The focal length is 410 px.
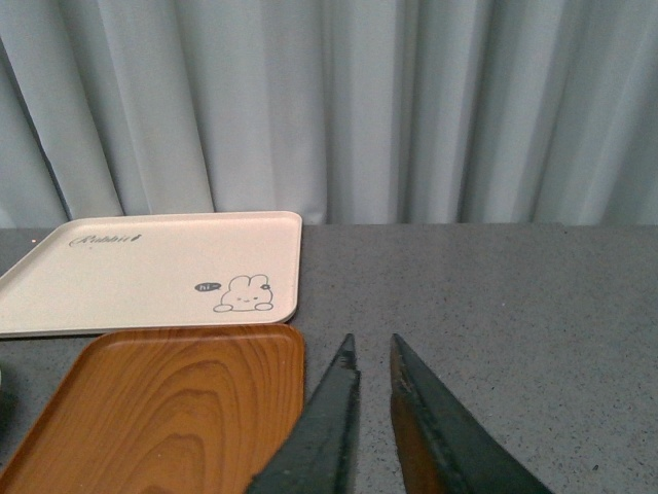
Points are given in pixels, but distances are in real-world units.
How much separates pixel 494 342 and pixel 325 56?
41.4 cm

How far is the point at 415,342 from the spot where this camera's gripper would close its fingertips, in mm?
339

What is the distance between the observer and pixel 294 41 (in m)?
0.515

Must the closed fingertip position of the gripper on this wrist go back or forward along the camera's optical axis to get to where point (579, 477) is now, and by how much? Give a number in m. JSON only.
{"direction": "forward", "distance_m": 0.199}

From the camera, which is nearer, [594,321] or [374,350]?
[374,350]

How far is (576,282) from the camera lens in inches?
19.91

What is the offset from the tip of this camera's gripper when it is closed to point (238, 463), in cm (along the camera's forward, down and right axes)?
(20.9, 13.9, -7.8)

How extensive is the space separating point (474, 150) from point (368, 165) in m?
0.167

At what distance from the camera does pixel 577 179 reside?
0.629m

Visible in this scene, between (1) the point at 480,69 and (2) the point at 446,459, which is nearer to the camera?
(2) the point at 446,459

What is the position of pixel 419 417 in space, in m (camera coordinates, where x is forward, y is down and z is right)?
(0.074, 0.030, 0.016)

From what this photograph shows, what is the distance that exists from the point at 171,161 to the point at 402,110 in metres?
0.342

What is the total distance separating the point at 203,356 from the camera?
40.7 centimetres

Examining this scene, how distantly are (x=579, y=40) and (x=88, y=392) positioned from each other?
70.9 centimetres

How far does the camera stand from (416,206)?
26.30 inches

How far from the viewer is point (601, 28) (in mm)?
529

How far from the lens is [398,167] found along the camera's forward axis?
61.9 cm

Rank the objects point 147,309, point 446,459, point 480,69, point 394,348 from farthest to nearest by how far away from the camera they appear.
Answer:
1. point 480,69
2. point 147,309
3. point 394,348
4. point 446,459

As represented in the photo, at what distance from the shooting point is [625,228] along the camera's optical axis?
619 millimetres

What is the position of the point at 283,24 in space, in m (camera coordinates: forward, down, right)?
(0.503, -0.281, -0.058)

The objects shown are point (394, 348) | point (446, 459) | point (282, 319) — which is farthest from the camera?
point (282, 319)

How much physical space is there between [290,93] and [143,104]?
196 millimetres

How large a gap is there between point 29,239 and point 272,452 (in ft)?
1.793

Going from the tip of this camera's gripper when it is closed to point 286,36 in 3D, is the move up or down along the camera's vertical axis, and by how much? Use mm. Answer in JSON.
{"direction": "up", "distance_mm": 292}

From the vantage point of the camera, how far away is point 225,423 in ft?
1.117

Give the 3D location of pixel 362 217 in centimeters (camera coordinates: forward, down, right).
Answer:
(66.1, -5.5, 5.2)

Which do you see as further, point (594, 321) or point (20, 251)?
point (20, 251)
